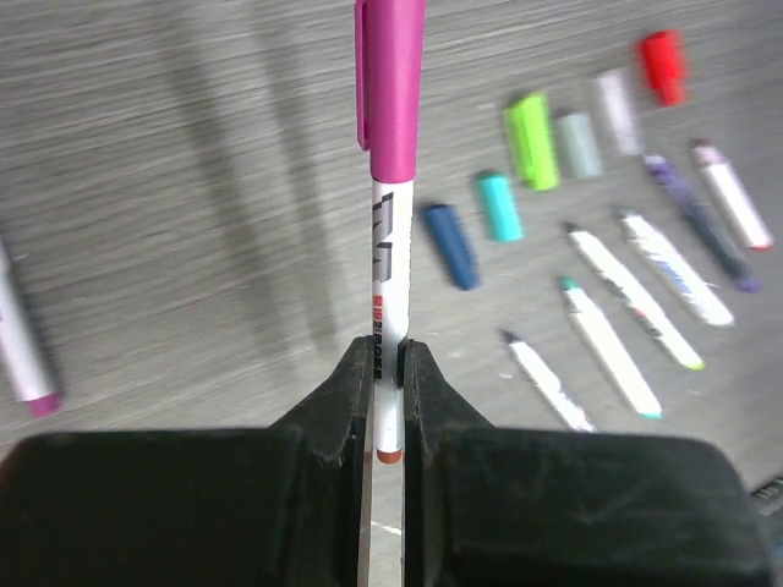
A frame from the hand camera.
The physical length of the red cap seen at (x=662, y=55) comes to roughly 3.5 centimeters.
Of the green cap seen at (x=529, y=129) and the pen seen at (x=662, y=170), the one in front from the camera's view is the green cap.
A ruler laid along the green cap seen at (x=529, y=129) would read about 4.1 centimeters.
